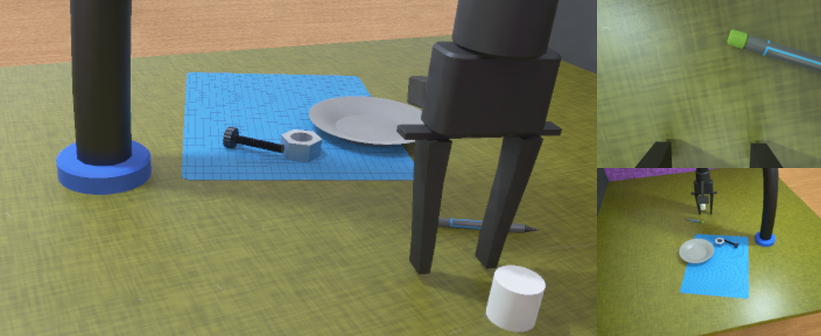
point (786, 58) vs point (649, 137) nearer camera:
Point (786, 58).
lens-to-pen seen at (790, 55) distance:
10.5 cm.
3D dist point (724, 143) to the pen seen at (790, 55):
6.8 cm.
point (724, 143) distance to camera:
12.6 cm.
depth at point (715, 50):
11.5 cm.
